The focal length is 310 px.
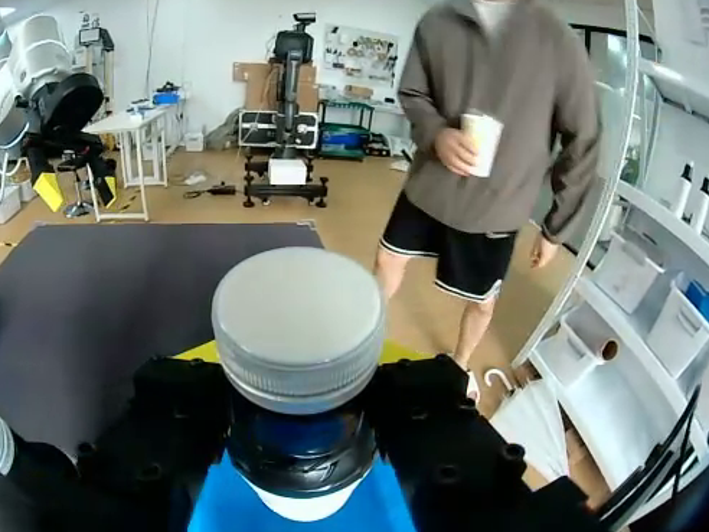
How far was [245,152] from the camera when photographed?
10.780 feet

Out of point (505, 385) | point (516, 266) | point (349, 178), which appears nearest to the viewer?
point (505, 385)

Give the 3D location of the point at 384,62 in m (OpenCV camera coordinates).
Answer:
(0.513, -2.866, 3.653)

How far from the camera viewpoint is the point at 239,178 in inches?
107.05

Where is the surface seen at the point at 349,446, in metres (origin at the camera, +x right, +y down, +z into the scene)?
(0.000, 0.061, 0.090)

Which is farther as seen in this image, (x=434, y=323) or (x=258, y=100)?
(x=258, y=100)

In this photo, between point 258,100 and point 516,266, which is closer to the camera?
point 516,266

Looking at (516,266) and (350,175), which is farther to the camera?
(350,175)

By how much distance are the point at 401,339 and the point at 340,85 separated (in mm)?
3631

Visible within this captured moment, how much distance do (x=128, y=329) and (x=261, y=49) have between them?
4039 millimetres

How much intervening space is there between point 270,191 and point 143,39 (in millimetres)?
3010

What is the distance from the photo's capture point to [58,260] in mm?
362

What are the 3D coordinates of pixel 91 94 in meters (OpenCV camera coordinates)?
(-0.308, -0.195, 0.215)

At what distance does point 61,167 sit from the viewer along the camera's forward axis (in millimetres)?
1477

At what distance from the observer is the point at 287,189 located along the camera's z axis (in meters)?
2.28

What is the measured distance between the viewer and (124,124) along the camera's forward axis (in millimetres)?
1440

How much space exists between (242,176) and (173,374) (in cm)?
301.5

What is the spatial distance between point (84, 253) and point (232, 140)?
3540mm

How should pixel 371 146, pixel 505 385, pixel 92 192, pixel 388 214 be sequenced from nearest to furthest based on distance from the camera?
pixel 505 385 → pixel 92 192 → pixel 388 214 → pixel 371 146

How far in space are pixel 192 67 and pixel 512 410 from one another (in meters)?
4.50

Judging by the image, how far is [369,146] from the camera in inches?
154.87

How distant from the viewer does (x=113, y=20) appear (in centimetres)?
199.1

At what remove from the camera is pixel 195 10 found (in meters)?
2.41
